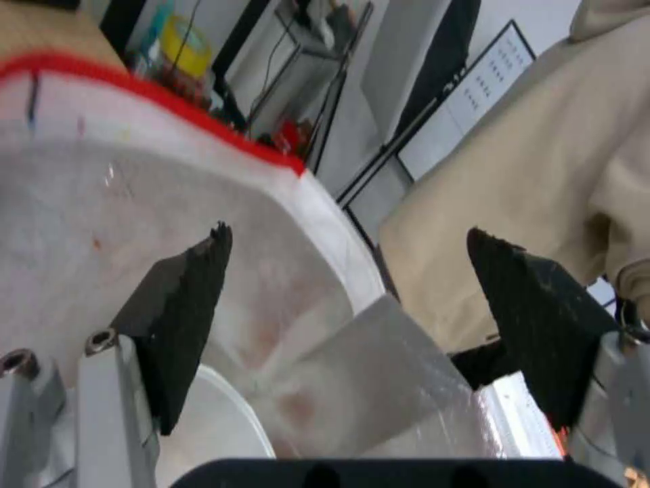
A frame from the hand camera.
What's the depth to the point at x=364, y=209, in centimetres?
260.7 centimetres
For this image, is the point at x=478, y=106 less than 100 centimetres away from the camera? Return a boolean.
false
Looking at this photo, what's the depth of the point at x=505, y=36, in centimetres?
184.2 centimetres
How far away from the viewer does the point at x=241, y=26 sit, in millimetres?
1201 millimetres
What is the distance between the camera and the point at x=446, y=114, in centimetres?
205.0 centimetres
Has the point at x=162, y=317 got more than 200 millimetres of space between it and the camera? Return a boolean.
false
